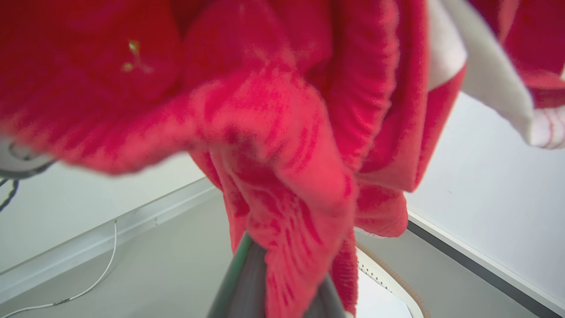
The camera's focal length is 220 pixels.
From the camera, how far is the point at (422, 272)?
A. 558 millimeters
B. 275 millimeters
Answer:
A
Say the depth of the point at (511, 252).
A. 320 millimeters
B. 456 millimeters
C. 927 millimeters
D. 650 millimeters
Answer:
B
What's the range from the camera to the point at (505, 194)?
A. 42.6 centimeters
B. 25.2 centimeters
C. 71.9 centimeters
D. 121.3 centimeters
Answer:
A
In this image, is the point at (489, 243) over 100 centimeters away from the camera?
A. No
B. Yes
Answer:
A
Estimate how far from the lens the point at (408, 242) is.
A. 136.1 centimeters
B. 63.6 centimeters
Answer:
B
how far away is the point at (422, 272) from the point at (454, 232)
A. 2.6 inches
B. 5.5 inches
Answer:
B
